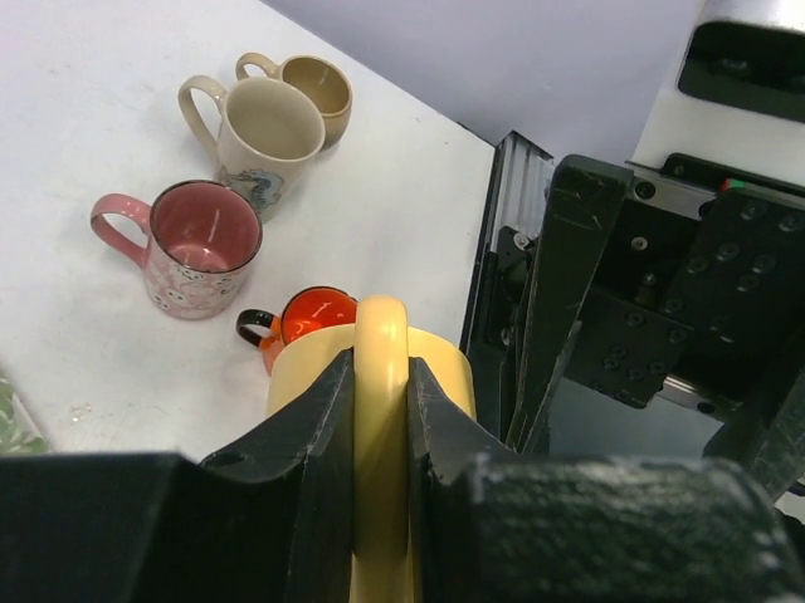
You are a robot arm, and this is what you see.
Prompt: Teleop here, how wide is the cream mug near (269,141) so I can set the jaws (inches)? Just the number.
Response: 5.0

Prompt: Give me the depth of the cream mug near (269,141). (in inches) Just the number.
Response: 19.5

